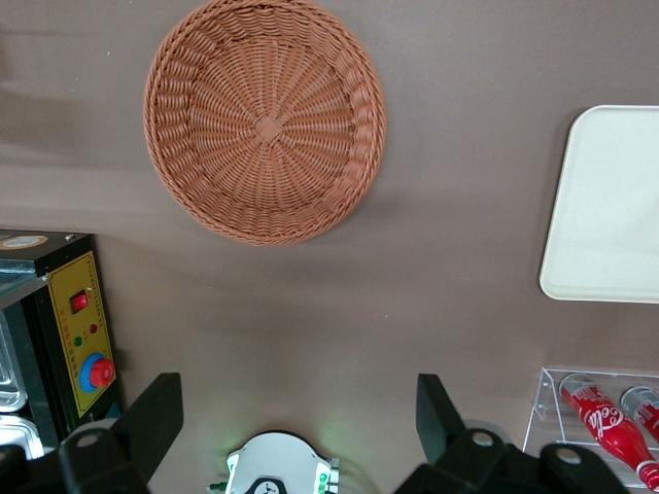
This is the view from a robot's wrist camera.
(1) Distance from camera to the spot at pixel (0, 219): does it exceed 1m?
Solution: no
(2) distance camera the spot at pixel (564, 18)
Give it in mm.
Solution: 469mm
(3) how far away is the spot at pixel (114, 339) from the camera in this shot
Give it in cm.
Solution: 66.4cm
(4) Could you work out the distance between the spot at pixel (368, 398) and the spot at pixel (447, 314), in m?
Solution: 0.201m
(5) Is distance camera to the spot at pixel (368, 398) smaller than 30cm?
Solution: no
